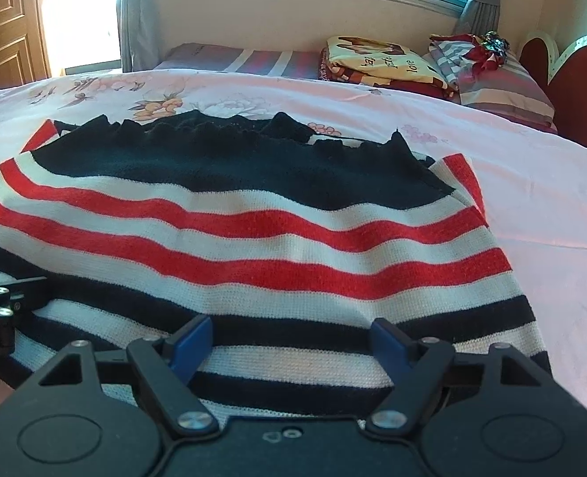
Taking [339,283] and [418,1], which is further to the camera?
[418,1]

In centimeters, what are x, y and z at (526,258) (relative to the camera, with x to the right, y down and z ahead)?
(19.2, 1.5, 22.3)

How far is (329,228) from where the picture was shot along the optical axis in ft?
0.671

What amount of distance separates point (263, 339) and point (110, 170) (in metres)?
0.185

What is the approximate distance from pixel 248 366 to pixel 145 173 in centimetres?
16.2

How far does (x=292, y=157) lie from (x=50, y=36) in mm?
2749

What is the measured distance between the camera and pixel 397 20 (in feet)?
4.742

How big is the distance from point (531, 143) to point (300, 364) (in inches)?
18.75

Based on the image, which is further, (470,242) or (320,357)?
(470,242)

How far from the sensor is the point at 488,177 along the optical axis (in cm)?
30.0

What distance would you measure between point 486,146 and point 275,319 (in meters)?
0.353

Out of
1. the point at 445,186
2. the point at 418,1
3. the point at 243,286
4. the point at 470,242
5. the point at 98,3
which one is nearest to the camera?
the point at 243,286

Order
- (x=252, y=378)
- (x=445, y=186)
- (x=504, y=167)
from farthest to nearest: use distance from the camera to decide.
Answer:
(x=504, y=167), (x=445, y=186), (x=252, y=378)

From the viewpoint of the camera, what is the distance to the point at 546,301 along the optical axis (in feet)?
0.635

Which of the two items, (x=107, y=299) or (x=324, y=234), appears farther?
(x=324, y=234)

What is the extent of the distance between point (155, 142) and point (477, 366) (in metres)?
0.294

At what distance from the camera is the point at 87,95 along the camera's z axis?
391mm

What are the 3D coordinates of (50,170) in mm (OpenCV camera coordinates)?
(-220, -64, 234)

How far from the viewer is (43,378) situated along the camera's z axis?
0.061 m

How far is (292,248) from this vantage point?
18.2 cm

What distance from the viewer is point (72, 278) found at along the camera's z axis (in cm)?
15.5

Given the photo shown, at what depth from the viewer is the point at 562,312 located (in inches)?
7.35

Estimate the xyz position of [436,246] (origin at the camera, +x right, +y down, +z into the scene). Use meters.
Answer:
(0.089, 0.005, 0.192)
